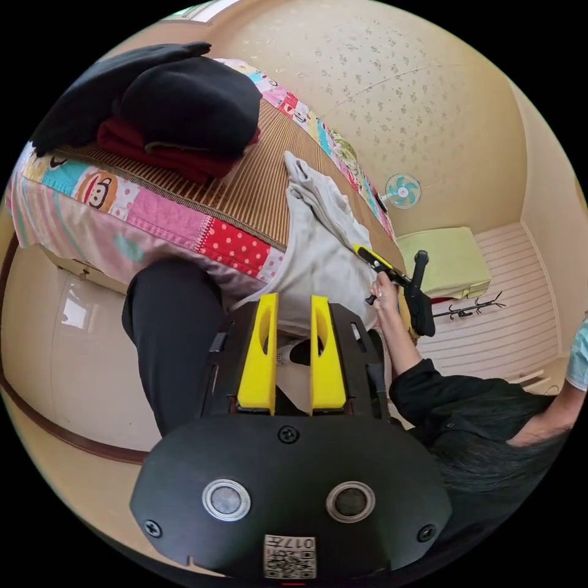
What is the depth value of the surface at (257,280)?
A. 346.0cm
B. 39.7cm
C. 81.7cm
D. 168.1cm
B. 39.7cm
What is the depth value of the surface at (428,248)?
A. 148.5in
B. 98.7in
B. 98.7in
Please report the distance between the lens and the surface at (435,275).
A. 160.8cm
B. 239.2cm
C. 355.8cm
B. 239.2cm
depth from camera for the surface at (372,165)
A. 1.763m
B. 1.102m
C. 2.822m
A. 1.763m
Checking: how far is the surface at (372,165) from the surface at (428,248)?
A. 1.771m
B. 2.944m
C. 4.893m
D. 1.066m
A. 1.771m
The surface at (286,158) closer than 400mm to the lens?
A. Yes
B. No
B. No
